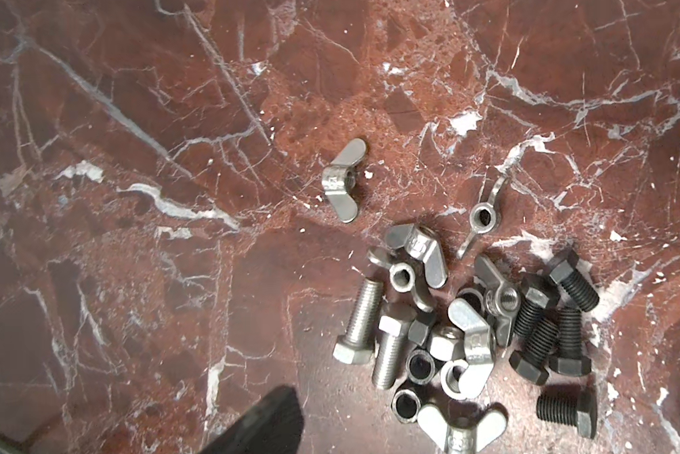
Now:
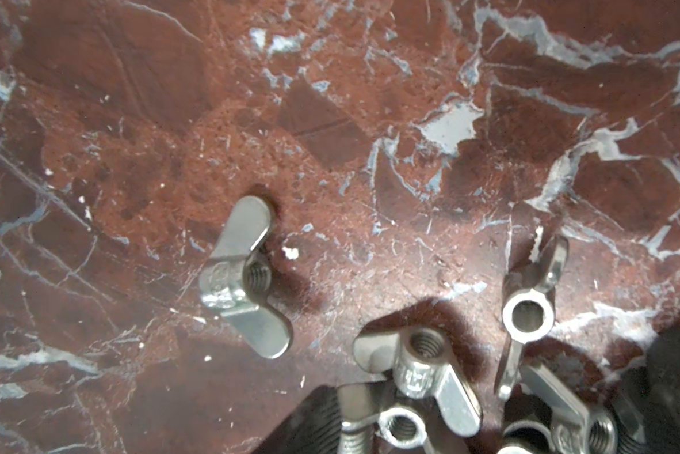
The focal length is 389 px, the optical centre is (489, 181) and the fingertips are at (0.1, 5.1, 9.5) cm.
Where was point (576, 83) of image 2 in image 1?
[528, 111]
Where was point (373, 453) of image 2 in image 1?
[382, 290]
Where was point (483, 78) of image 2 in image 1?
[485, 101]
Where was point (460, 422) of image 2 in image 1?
[434, 279]
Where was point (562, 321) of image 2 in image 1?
[503, 239]
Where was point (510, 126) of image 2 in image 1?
[493, 126]
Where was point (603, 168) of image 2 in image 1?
[535, 155]
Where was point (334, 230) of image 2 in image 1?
[394, 166]
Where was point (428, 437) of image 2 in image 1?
[415, 285]
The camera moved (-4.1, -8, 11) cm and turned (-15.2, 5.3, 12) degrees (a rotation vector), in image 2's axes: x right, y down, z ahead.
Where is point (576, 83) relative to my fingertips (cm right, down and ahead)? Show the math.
In image 1: (528, 111)
Lens distortion: small
Without the rotation = (528, 111) rotated by (15.2, -5.3, -12) degrees = (466, -6)
Disparity in x = 466 − 576 = -110 px
Pixels from centre = 466 − 489 = -23 px
Depth = (focal length × move right − pixels from centre × move ahead) / disparity = (389 × (-4.1) − (-23) × 11) / (-110) = (-1594.9 − (-253)) / (-110) = -1341.9 / (-110) = 12.2 cm
Right of the camera ≈ 2.7 cm
Down from the camera ≈ -2.9 cm
Offset = (right, down, depth) − fingertips = (2.7, -2.9, 12.2) − (0.1, 5.1, 9.5) = (2.6, -8.0, 2.7) cm
Between the fingers? no
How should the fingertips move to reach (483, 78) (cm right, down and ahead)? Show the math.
In image 1: (485, 101)
Lens distortion: small
Without the rotation = (485, 101) rotated by (15.2, -5.3, -12) degrees = (417, -9)
Disparity in y = -9 − 78 = -87 px
Pixels from centre = -9 − 181 = -190 px
Depth = (focal length × move down − pixels from centre × move ahead) / disparity = (389 × (-8) − (-190) × 11) / (-87) = (-3112 − (-2090)) / (-87) = -1022 / (-87) = 11.7 cm
Right of the camera ≈ -0.2 cm
Down from the camera ≈ -2.9 cm
Offset = (right, down, depth) − fingertips = (-0.2, -2.9, 11.7) − (0.1, 5.1, 9.5) = (-0.3, -8.0, 2.2) cm
Between the fingers? no
